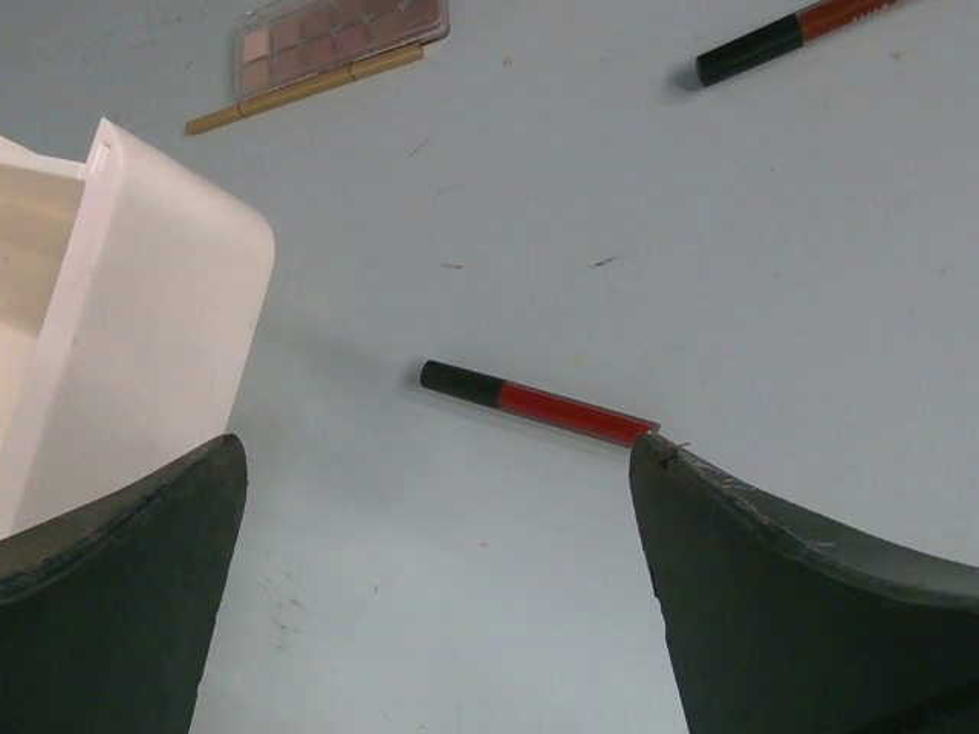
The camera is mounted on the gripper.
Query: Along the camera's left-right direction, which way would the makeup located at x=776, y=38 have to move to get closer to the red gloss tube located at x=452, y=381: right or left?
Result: Left
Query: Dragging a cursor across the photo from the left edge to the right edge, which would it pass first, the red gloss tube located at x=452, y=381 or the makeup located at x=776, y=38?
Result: The red gloss tube
